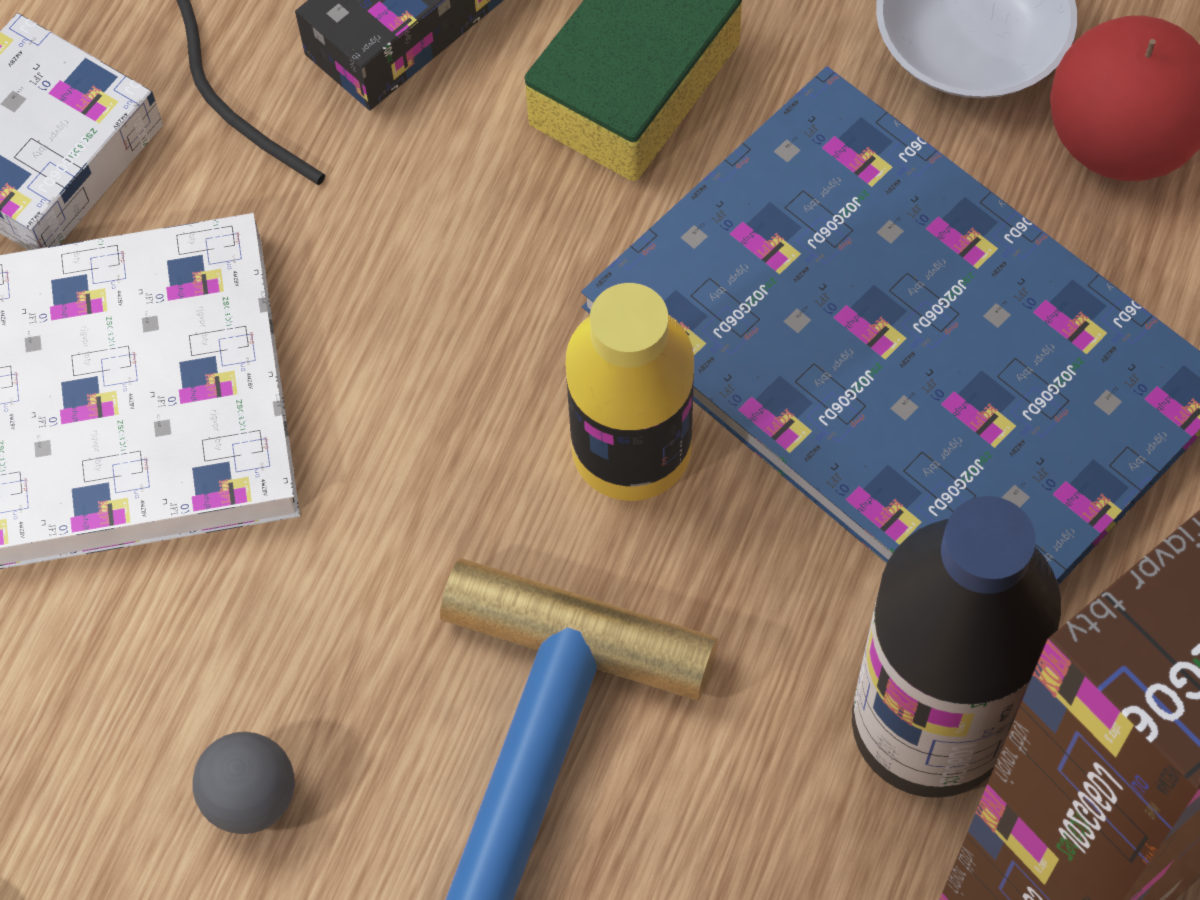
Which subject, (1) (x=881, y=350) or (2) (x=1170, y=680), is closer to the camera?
(2) (x=1170, y=680)

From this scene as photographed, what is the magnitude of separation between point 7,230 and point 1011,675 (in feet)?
1.630

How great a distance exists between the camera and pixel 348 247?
107.3 cm

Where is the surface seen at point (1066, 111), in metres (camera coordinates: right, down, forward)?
(0.202, -0.146, 1.045)

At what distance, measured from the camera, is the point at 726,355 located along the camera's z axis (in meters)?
1.030

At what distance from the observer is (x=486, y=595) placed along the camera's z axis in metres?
0.973

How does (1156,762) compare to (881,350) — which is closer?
(1156,762)

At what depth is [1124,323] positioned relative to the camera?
3.388ft

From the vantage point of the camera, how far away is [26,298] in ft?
3.416

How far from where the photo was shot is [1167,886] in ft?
2.786

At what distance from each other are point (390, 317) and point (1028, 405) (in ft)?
0.911

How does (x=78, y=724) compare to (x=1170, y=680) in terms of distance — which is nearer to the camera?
(x=1170, y=680)

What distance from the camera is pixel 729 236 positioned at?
3.461ft

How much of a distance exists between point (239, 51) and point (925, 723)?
18.35 inches

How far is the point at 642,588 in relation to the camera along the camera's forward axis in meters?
1.001

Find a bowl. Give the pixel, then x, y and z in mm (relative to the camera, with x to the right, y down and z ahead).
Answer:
(978,42), at (173, -187, 1108)

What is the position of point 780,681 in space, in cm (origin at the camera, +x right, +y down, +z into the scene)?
(7.3, 9.4, 98.3)

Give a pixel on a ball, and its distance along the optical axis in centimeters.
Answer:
(243, 782), 92.9 centimeters

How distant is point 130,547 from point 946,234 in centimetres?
37.5
